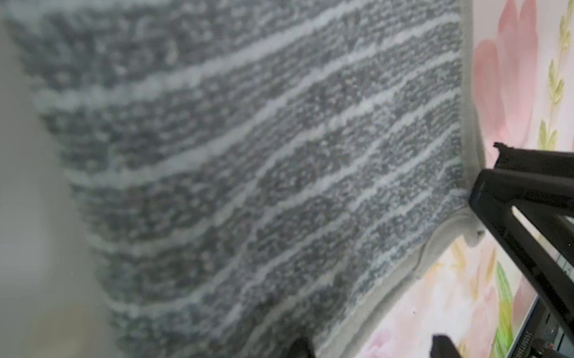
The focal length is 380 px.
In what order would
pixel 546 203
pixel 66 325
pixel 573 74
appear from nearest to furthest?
pixel 66 325 < pixel 546 203 < pixel 573 74

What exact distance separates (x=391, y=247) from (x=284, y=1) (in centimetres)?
9.4

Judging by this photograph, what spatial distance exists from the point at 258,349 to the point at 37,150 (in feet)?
0.213

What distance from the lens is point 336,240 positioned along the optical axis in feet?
0.382

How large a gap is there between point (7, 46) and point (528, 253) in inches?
6.50

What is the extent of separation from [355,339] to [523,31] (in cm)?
19.3

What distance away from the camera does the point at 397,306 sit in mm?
165

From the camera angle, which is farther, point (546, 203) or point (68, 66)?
point (546, 203)

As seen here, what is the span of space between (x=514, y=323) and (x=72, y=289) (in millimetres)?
316

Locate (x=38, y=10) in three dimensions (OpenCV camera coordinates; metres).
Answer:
(-0.033, -0.022, 0.060)

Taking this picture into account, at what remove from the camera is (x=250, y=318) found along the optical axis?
0.102 metres

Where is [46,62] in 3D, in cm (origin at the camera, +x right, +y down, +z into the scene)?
(-3.4, -1.7, 6.4)

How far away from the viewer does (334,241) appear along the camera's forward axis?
11.6cm

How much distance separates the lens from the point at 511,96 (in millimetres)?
206

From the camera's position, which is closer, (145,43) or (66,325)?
(145,43)

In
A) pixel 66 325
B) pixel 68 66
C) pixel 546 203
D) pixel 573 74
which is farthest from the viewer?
pixel 573 74

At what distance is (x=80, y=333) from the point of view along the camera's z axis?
89 millimetres

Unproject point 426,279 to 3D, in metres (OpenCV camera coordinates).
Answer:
(0.068, 0.046, 0.178)

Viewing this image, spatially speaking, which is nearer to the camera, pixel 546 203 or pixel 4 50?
pixel 4 50

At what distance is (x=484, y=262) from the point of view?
0.729 feet

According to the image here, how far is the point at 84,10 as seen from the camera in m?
0.060

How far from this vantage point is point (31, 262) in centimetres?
8.1
